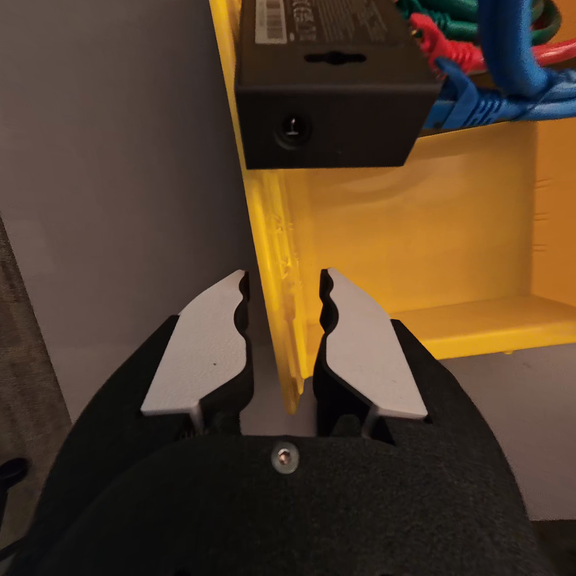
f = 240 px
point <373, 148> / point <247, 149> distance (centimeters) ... 3.9
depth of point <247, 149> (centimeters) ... 7.3
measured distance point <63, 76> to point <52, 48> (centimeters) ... 1.8
